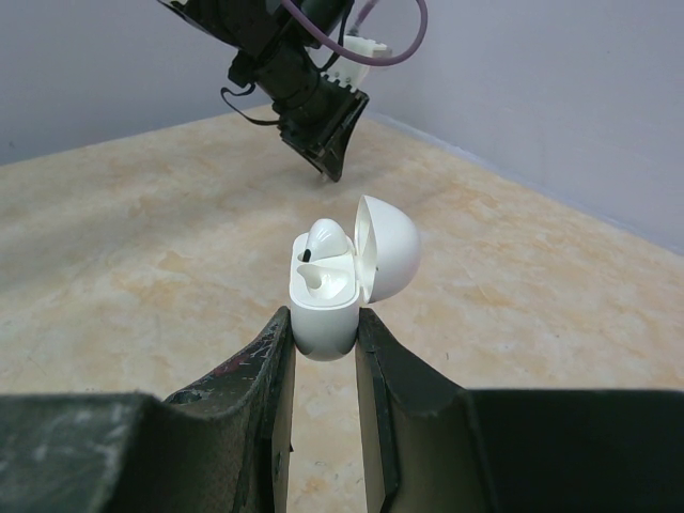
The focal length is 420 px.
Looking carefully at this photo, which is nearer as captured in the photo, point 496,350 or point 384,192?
point 496,350

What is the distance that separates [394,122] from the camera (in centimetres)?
75.0

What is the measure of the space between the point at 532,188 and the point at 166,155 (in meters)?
0.530

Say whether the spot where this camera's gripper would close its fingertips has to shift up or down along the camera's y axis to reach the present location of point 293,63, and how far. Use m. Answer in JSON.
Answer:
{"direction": "up", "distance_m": 0.212}

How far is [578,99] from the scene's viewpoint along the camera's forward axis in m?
0.523

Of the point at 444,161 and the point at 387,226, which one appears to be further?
the point at 444,161

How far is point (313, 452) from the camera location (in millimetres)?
280

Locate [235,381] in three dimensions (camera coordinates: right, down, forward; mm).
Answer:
(-21, 24, 83)

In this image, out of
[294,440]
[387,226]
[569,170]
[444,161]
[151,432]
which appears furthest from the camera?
[444,161]

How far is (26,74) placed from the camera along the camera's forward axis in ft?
1.884

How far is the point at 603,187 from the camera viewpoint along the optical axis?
1.773ft

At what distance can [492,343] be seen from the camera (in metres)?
0.366

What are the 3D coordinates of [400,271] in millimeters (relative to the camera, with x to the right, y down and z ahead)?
(16, 3, 118)

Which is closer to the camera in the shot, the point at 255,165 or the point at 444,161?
the point at 255,165

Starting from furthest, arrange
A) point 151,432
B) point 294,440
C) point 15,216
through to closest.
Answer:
point 15,216, point 294,440, point 151,432

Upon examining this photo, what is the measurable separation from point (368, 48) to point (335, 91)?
6.0cm

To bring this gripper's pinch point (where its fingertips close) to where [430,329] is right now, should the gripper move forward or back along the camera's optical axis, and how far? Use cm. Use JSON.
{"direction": "forward", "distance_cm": 22.5}

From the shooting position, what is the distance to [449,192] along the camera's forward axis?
0.571 meters

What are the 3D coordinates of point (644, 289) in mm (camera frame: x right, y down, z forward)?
(321, 31, 439)

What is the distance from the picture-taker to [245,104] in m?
0.817

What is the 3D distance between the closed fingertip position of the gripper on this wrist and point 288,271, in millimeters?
278

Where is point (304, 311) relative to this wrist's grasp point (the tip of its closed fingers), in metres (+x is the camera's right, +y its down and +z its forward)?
(-0.007, -0.006, -0.033)

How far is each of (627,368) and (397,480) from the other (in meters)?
0.379

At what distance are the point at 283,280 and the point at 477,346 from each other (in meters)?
0.189

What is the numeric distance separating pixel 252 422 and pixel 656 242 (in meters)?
0.598

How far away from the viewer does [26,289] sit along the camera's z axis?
14.92 inches

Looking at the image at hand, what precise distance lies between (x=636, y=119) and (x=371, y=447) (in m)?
0.558
